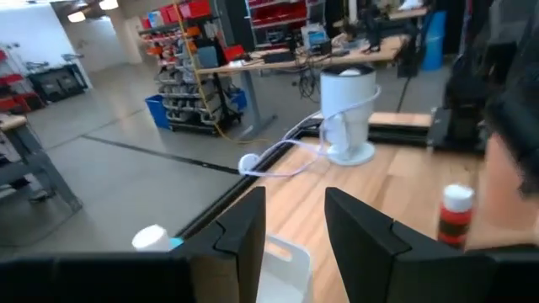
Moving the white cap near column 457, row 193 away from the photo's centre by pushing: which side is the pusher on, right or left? left
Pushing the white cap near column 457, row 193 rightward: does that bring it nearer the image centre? no
